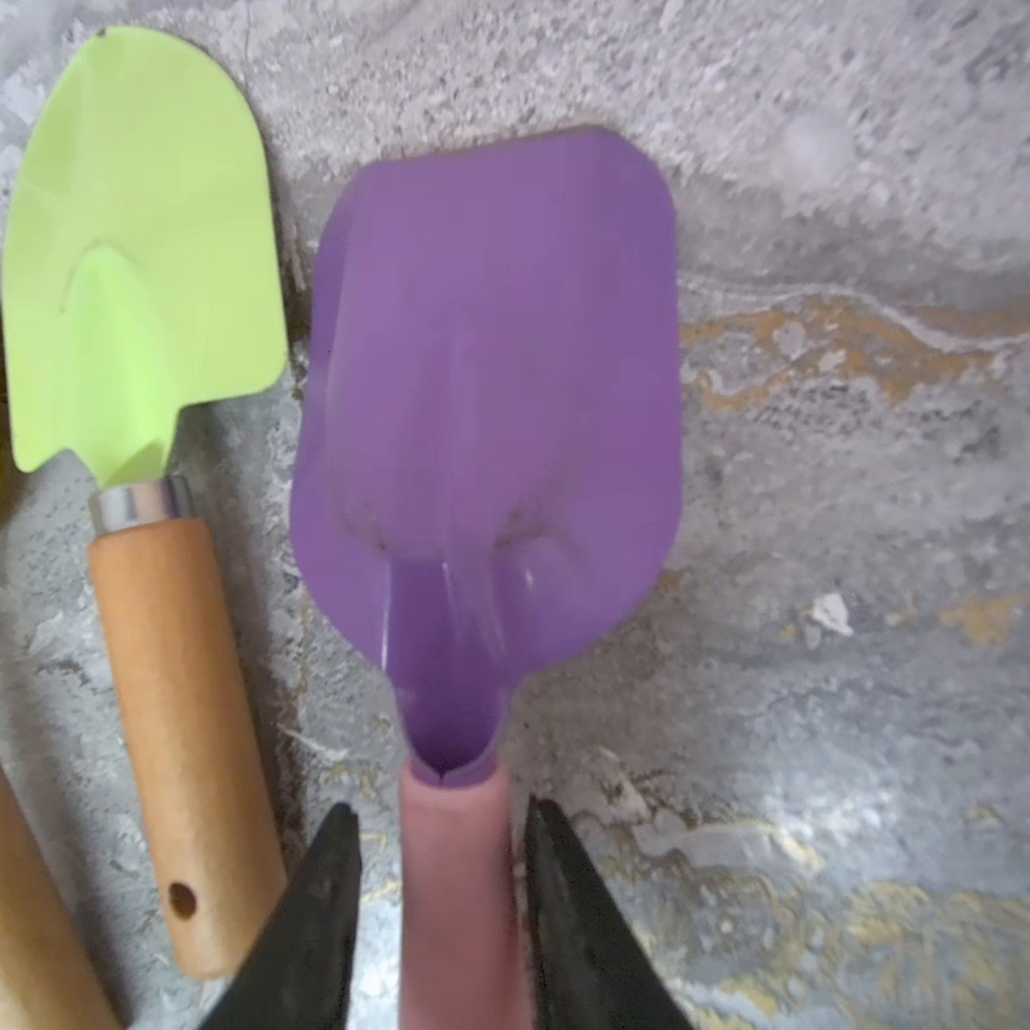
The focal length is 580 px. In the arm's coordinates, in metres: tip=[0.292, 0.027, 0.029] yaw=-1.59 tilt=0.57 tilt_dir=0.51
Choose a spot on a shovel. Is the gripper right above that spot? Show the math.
Shovel: pixel (142, 287)
Going straight down, the gripper lands at: (453, 836)
Error right in the image ≈ -0.072 m
Error up in the image ≈ 0.096 m
Image right, in the arm's axes = (cos(yaw), sin(yaw)) = (cos(-1.59), sin(-1.59)) = (-0.019, -1.000)
Image up, in the arm's axes = (-sin(yaw), cos(yaw)) = (1.000, -0.019)
Move = error right · image right + error up · image up = -0.072 · (-0.019, -1.000) + 0.096 · (1.000, -0.019) = (0.097, 0.070) m
Goal = tip + move = (0.292, 0.027) + (0.097, 0.070) = (0.389, 0.097) m
Length of the move = √(0.097² + 0.070²) = 0.120 m
Lined up (within 0.02 m)? 0.120 ≥ 0.02, so no
